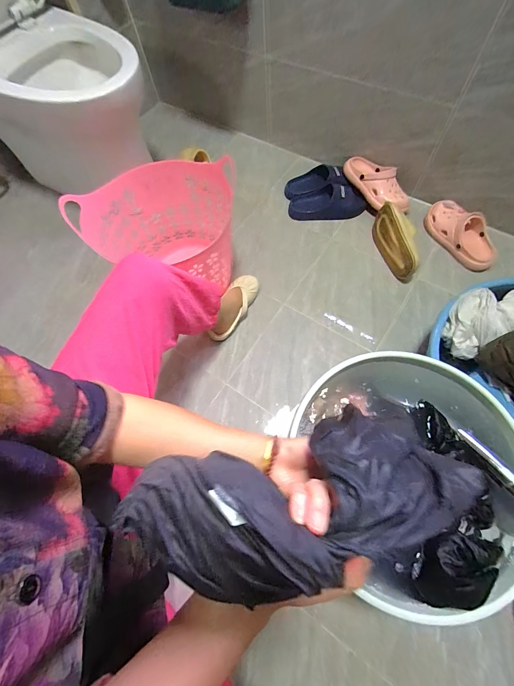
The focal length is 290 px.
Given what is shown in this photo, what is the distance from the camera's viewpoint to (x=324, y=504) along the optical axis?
23.2cm

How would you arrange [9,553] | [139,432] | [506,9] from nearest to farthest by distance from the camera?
1. [9,553]
2. [139,432]
3. [506,9]

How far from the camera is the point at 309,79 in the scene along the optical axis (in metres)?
1.014

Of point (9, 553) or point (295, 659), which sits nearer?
point (9, 553)

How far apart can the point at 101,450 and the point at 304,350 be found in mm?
646

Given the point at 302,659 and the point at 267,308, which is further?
the point at 267,308

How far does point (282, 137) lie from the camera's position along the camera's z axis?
1.231 meters

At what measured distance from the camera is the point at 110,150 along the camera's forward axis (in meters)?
1.062

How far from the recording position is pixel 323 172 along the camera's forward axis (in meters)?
1.109

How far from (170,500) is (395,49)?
1231mm

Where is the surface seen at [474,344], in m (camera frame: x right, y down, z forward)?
(0.495, 0.004, 0.672)

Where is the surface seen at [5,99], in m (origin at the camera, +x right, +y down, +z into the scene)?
(-0.764, -0.738, 0.896)

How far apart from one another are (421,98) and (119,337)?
1083 millimetres

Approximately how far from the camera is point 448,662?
0.581 metres

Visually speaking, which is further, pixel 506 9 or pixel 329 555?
pixel 506 9

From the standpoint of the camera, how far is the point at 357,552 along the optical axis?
0.213 meters

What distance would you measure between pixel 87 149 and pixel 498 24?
123.1cm

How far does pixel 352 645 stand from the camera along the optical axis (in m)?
0.601

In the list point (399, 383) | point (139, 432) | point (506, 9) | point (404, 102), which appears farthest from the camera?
point (404, 102)

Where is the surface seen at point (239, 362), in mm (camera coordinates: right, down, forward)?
(-52, 58, 868)

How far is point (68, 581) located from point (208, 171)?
85.1 cm

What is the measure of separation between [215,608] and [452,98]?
122.2 centimetres

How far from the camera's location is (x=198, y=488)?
8.95 inches
